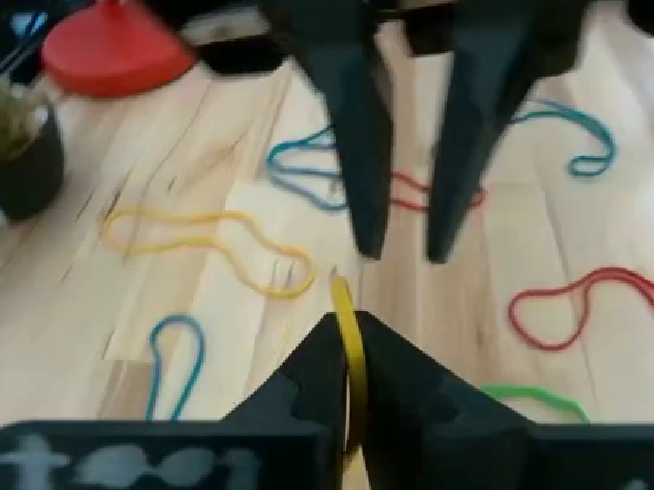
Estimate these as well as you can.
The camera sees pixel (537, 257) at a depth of 299 mm.
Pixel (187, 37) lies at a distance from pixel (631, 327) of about 268 mm.
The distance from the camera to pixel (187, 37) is 166 mm.
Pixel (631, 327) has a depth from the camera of 266 mm.
